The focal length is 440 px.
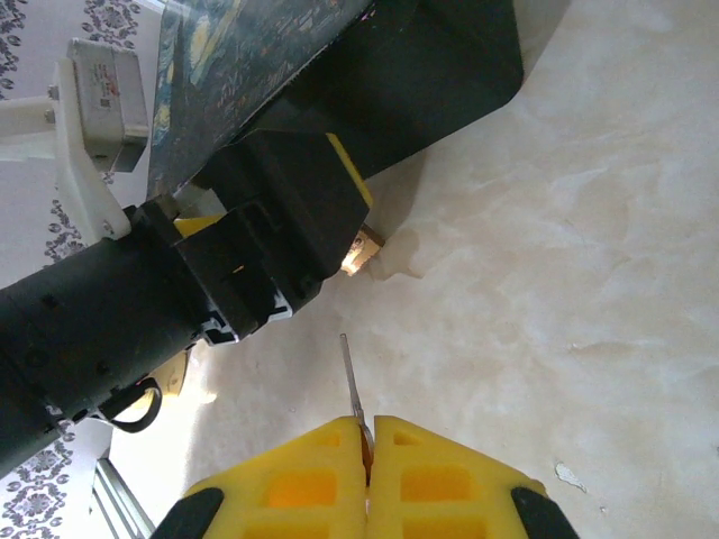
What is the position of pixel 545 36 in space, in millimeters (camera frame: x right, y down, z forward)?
(79, -101, 186)

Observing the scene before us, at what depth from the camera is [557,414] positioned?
163mm

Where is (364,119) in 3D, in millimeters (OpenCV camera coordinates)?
(2, -70, 201)

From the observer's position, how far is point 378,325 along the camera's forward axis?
241 millimetres

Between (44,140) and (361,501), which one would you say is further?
(44,140)

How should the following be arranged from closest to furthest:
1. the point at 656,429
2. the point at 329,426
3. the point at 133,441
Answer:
the point at 329,426 → the point at 656,429 → the point at 133,441

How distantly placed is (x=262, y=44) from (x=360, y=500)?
0.194 m

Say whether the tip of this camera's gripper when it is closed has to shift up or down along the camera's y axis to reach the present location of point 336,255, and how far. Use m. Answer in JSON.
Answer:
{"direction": "up", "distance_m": 0.042}

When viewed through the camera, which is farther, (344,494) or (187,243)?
(187,243)

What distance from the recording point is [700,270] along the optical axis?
136mm

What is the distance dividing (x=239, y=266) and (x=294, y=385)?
0.151 meters

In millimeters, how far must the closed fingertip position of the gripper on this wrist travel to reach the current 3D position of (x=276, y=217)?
93

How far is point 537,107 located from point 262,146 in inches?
4.56

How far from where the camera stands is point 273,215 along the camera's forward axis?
0.160m

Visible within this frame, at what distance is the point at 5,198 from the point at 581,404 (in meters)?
0.714

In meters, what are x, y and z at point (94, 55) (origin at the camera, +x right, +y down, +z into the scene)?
(-0.104, -0.086, 0.172)

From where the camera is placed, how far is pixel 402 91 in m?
0.182

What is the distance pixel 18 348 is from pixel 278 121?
0.131 m

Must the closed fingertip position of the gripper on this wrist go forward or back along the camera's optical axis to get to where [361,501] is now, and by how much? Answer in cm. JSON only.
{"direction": "back", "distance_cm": 3.1}

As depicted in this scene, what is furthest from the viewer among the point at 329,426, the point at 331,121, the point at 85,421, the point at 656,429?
the point at 85,421

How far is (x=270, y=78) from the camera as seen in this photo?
0.186 meters

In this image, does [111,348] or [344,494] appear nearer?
[344,494]

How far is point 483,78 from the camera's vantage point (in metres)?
0.178

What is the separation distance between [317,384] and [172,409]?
25.6 cm

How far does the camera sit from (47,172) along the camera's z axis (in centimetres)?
61.3

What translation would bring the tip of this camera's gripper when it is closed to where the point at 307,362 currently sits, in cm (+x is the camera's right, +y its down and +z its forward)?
(-3.5, 2.2, 19.3)

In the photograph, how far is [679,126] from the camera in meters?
0.145
